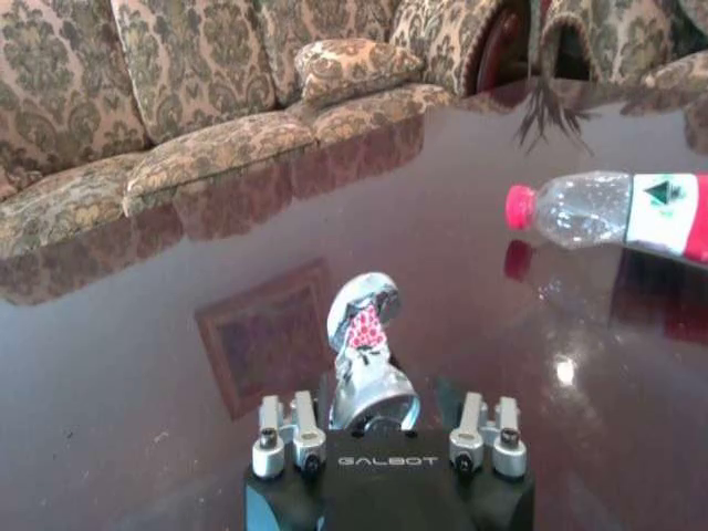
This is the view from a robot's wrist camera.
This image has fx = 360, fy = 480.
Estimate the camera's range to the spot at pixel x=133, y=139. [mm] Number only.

1429

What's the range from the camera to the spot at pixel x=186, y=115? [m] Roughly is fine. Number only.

1.46

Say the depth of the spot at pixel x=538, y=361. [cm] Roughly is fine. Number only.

25

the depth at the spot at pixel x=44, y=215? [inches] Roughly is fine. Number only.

38

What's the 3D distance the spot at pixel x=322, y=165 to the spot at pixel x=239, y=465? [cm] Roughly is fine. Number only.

50

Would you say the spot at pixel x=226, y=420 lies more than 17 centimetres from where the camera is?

yes

